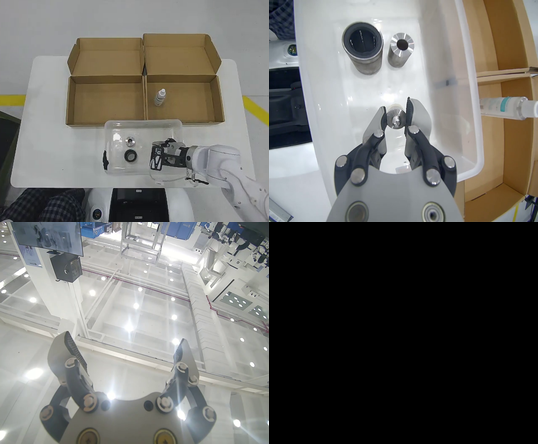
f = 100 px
> Is it the slotted silver cylinder @ (x=400, y=51) or the dark-lined sleeve @ (x=362, y=53) that's closer to the camera?
The dark-lined sleeve
> Let me know the depth of pixel (x=391, y=57).
About 0.174 m
> What depth would a depth sensor at the camera report for pixel (x=339, y=187)?
About 0.057 m
> What's the distance to pixel (x=334, y=77) from the camera position?
About 0.179 m
> What's the distance to pixel (x=348, y=130) from the camera position?
About 0.187 m
